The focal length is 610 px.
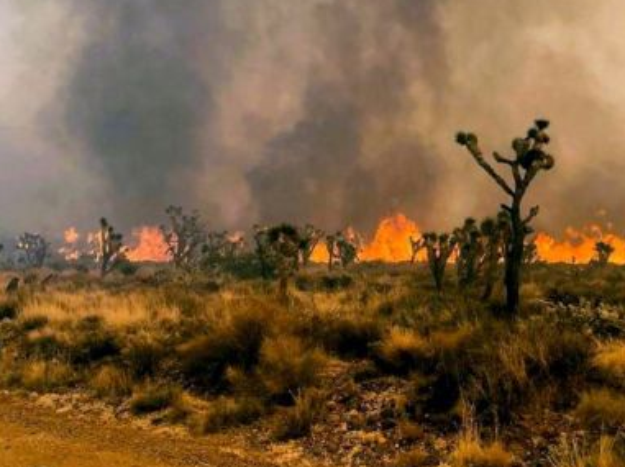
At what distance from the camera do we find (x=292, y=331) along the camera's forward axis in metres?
13.7

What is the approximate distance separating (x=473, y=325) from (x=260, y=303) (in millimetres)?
4980

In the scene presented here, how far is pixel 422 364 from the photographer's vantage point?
450 inches

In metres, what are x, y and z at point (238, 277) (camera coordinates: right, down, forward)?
(-7.10, 4.27, 59.06)

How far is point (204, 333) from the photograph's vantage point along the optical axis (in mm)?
14227

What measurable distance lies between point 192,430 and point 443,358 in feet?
15.0

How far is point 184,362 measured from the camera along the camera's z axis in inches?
526

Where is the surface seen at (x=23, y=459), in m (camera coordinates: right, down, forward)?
(-4.10, 3.21, 8.90)

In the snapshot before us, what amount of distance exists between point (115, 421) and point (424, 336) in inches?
243

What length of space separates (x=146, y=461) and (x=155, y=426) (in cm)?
186

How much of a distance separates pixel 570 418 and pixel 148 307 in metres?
13.7

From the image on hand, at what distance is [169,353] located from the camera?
555 inches

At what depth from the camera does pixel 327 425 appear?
10.2m

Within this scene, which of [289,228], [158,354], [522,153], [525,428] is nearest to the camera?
[525,428]

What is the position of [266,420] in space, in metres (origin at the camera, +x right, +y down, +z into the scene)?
(-0.78, 3.19, 10.60)

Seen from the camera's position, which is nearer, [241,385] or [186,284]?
[241,385]

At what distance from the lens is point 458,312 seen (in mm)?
14633

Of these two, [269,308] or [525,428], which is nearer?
[525,428]

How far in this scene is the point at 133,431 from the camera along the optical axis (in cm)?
1059

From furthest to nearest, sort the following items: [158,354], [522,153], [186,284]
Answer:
[186,284], [522,153], [158,354]

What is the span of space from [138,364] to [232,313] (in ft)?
7.62

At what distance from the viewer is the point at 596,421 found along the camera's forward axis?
8756mm

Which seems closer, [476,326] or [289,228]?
[476,326]
